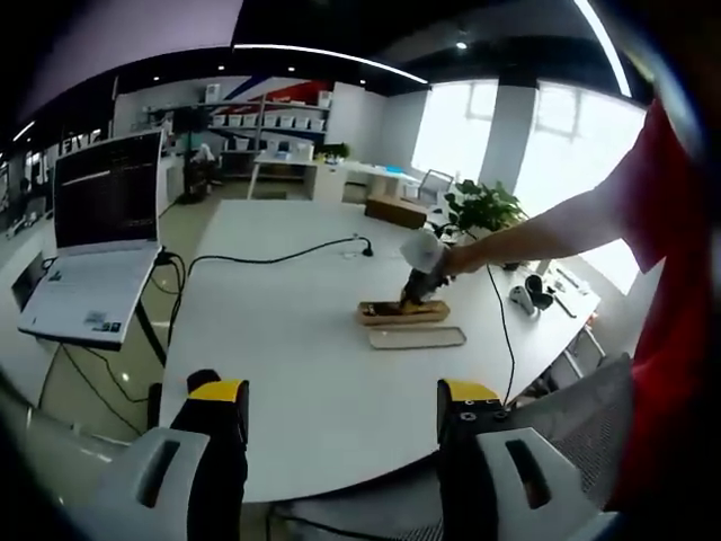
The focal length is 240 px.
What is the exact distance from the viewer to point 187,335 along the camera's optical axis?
362 mm

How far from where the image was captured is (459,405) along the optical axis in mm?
80

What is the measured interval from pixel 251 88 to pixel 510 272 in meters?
6.321

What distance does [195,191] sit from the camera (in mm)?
3456

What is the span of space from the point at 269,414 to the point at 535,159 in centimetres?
319.3

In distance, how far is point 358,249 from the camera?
2.650ft

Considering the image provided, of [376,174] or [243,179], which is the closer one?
[376,174]

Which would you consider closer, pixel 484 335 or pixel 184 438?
pixel 184 438

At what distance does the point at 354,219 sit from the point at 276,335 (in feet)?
2.536

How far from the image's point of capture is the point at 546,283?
0.949m

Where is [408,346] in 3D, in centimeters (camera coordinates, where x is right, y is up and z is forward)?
(11.5, -15.1, 45.9)

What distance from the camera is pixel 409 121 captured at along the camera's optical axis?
428.4 centimetres

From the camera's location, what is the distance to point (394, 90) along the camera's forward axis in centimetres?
455.9

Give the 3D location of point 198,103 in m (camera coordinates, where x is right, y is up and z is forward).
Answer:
(-3.742, 4.137, 3.789)

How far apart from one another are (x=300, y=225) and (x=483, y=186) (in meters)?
0.883

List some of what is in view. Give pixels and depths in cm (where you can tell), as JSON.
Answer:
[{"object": "lid", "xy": [417, 337], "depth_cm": 48.8}, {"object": "case", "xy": [403, 315], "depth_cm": 51.7}, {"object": "laptop", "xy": [107, 225]}, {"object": "black cable", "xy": [270, 259]}, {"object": "white round table", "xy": [293, 361], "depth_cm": 38.2}]

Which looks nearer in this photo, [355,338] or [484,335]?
[355,338]

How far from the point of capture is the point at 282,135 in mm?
4758
